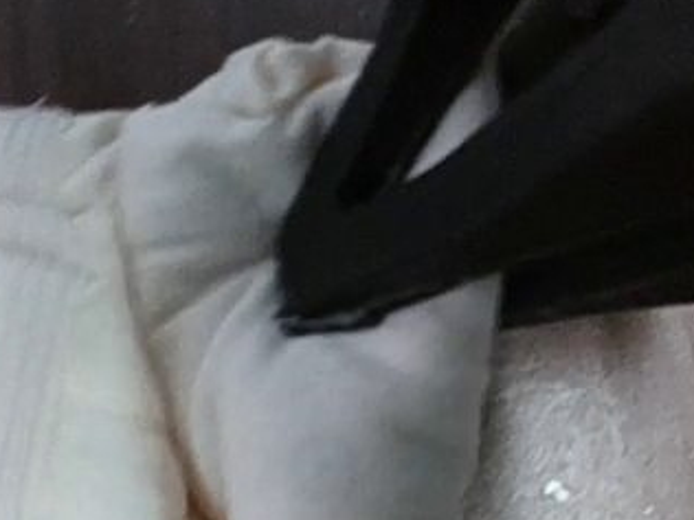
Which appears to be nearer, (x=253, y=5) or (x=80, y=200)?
(x=80, y=200)

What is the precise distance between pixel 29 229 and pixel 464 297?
0.191 feet

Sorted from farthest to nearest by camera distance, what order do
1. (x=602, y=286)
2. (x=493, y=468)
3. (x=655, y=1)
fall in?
(x=493, y=468) > (x=602, y=286) > (x=655, y=1)

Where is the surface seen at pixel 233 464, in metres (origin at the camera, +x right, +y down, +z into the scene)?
(-0.013, 0.023, 0.080)

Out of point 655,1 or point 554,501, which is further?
point 554,501

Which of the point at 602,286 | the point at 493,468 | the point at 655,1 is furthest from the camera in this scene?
the point at 493,468

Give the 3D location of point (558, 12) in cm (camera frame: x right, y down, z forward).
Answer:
(3.0, -3.6, 10.0)

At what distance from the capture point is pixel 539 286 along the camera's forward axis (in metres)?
0.087

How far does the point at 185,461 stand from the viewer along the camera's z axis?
0.282 ft

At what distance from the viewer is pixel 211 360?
88 millimetres

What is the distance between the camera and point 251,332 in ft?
0.291

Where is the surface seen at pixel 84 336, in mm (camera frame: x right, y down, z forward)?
(-33, 9, 90)

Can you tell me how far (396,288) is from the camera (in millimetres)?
80

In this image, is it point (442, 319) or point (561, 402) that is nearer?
point (442, 319)

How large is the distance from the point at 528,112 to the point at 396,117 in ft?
0.097

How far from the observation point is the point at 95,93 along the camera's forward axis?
0.420ft

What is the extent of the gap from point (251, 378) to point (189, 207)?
0.090ft

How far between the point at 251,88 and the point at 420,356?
0.157ft

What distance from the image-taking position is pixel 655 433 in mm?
127

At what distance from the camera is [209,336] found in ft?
0.298

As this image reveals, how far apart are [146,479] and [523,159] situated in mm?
57

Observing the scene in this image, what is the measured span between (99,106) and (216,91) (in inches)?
1.29

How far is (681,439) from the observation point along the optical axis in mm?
127
